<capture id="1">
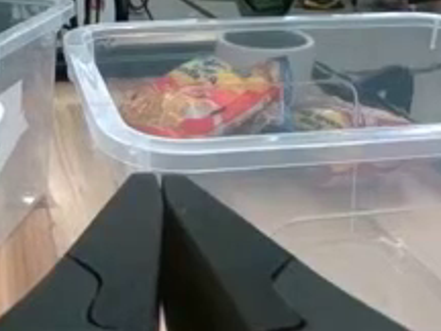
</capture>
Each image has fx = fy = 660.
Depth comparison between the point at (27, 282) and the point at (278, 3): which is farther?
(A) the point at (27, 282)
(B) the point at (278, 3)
B
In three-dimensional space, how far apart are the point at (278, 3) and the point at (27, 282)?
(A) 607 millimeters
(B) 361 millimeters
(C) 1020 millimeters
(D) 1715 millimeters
B
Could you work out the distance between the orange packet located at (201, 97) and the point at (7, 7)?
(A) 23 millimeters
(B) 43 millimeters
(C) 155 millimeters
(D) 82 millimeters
C
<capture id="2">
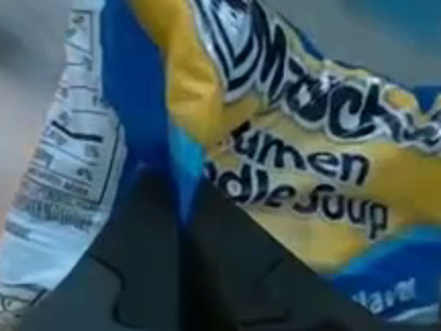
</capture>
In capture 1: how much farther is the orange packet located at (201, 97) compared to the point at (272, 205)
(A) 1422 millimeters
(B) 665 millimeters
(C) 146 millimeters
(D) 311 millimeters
C
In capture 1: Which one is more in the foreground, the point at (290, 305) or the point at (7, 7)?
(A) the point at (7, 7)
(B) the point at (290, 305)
B
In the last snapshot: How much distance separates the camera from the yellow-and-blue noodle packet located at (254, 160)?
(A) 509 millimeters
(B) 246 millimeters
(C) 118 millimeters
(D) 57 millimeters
C
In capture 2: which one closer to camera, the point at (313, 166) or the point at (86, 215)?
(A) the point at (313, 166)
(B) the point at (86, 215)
B
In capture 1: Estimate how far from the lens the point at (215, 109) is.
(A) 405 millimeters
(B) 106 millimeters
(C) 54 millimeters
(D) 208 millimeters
A
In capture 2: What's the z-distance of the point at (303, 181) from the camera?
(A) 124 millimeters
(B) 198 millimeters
A
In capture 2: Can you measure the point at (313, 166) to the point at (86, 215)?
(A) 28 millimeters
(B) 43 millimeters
B
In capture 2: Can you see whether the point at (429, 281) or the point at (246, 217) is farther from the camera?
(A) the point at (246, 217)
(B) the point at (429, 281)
B
